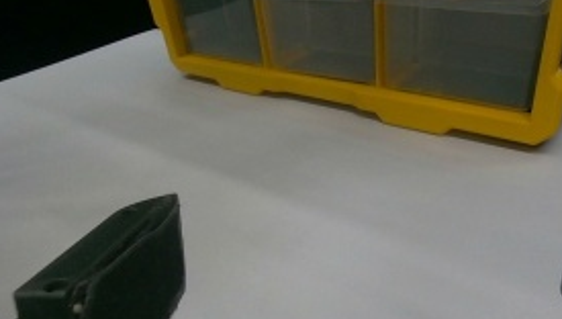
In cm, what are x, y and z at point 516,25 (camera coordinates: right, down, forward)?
(14.6, -8.3, 26.8)

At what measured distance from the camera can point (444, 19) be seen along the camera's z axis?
0.299 meters

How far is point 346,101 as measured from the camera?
1.239ft

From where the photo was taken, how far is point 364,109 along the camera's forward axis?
1.200ft

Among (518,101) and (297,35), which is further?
(297,35)

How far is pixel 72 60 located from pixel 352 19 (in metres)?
0.450

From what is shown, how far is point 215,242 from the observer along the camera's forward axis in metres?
0.262

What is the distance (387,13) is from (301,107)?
11.8 cm

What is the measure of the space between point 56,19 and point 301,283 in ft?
3.348

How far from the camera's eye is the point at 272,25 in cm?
40.4

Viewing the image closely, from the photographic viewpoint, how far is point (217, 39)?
0.463 meters

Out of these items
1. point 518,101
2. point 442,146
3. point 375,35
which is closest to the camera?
point 518,101

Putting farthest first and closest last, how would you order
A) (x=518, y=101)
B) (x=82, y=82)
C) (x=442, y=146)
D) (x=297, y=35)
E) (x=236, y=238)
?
(x=82, y=82)
(x=297, y=35)
(x=442, y=146)
(x=518, y=101)
(x=236, y=238)

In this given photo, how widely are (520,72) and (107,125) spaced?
35.1cm

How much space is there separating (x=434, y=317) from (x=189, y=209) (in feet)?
0.558

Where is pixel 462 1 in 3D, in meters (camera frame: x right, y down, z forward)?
(0.116, -0.101, 0.279)

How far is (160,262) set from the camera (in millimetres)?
84

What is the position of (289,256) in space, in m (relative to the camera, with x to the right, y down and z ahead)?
(0.005, 0.053, 0.242)

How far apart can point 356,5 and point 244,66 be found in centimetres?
14.6

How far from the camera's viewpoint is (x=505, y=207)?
0.813 ft

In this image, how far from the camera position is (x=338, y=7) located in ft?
1.151

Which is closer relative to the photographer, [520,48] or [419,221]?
[419,221]

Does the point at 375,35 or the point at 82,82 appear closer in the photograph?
the point at 375,35
